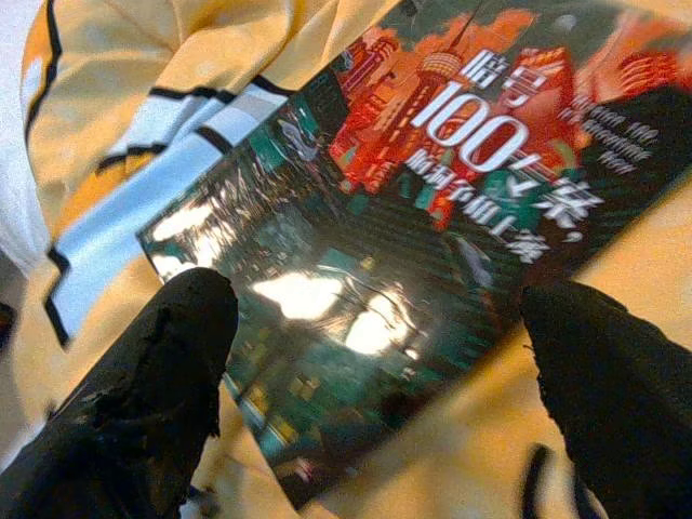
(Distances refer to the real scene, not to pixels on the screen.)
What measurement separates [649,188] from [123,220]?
20.9cm

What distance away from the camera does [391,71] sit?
18.9 centimetres

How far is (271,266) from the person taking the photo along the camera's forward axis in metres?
0.176

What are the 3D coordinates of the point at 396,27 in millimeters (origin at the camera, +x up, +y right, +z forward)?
(102, 23, 196)

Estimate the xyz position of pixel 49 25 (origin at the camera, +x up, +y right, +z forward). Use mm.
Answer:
(134, -172, 256)

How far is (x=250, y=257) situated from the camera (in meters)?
0.181

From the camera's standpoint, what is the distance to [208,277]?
0.308 feet

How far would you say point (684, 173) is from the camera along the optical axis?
5.01 inches

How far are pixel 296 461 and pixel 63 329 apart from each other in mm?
133

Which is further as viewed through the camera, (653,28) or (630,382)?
(653,28)

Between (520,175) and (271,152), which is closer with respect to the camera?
(520,175)

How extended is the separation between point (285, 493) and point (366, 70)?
0.170m

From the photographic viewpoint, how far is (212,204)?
0.643ft

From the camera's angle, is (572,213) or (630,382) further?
(572,213)

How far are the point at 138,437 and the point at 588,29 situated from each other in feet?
0.603

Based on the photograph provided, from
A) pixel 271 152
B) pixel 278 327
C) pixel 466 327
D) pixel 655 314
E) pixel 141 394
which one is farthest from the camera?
pixel 271 152

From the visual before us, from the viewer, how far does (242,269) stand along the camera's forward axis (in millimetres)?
179

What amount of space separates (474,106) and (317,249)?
0.266ft

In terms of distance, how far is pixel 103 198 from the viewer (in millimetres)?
216

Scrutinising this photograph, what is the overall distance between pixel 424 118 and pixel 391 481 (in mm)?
132

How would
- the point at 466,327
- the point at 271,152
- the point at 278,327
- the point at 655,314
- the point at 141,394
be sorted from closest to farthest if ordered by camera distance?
the point at 141,394
the point at 655,314
the point at 466,327
the point at 278,327
the point at 271,152

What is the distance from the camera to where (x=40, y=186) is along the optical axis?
0.251 metres

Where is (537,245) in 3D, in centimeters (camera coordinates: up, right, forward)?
(0.3, 6.1, 13.8)
